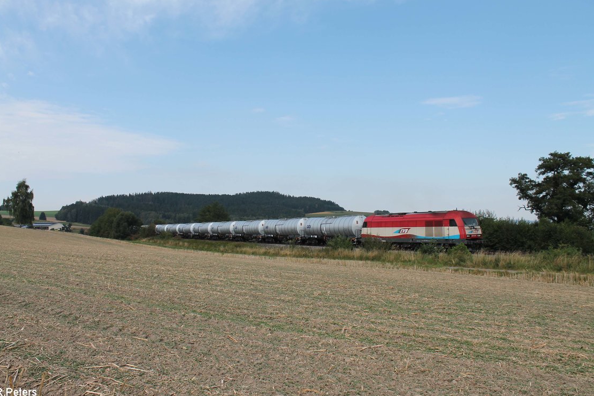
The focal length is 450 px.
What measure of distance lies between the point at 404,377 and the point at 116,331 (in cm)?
518

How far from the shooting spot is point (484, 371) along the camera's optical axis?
22.6ft

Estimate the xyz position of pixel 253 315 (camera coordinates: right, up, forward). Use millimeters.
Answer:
(-973, -2638, 10069)

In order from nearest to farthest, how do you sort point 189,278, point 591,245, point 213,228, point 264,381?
1. point 264,381
2. point 189,278
3. point 591,245
4. point 213,228

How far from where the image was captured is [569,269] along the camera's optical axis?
83.9ft

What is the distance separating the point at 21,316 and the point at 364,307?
25.4 ft

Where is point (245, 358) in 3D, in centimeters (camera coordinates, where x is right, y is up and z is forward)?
(-80, -251, 702)

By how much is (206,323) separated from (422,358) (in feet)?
14.0

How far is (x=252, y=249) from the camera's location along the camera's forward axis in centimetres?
4748

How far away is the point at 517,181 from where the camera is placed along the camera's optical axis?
56.4 m

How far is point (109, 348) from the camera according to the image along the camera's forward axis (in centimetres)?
721

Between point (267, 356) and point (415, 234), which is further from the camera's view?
point (415, 234)

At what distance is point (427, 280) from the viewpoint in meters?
18.3

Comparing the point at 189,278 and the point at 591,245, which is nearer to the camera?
the point at 189,278

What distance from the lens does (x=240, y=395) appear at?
570cm

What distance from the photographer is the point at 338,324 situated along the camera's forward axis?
945cm

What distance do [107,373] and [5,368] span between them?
1.45m

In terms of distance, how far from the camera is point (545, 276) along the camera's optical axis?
21.8 m

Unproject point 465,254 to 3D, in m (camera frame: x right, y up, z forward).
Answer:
(11.20, -3.80, 29.98)

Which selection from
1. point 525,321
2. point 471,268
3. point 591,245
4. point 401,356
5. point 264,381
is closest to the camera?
point 264,381

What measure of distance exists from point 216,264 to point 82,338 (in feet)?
50.5

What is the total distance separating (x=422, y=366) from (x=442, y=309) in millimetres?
5039

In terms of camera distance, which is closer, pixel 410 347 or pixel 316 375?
pixel 316 375
